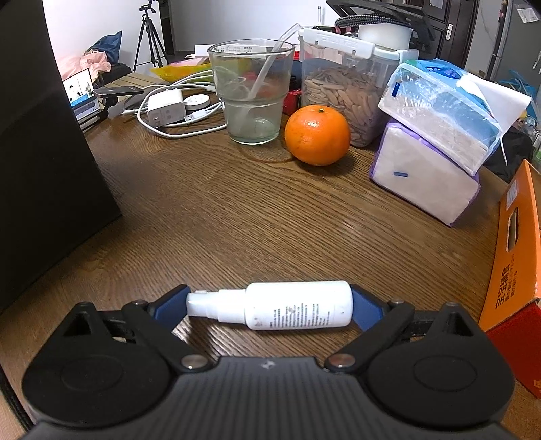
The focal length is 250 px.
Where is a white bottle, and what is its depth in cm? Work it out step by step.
Position in the image: (310, 304)
Edges: (269, 282), (270, 329)
Size in pixels = √((270 − 269)² + (329 − 282)²) = 47 px
Actual size ≈ 2.7 cm
Depth = focal length × actual size ÷ size in pixels = 250 × 2.7 ÷ 47 = 14.4 cm
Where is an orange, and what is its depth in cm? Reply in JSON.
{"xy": [318, 136], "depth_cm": 21.2}
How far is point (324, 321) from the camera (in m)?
0.130
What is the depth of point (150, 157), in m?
0.258
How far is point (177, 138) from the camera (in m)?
0.280
